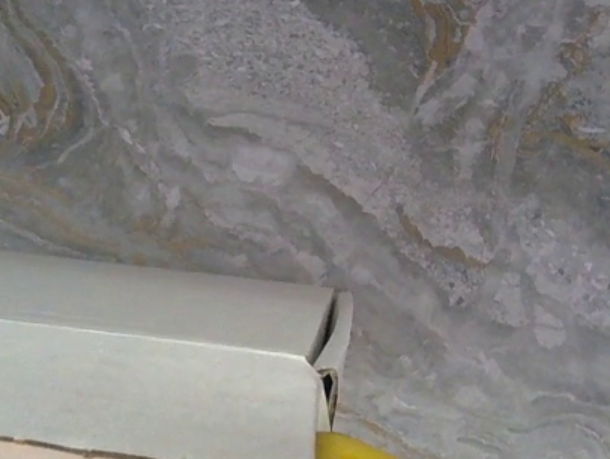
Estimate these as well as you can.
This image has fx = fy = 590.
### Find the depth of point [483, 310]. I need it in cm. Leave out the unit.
22.0

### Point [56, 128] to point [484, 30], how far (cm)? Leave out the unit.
17.3

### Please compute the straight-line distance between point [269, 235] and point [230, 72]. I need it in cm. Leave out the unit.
6.6

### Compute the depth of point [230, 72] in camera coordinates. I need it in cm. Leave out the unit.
23.2

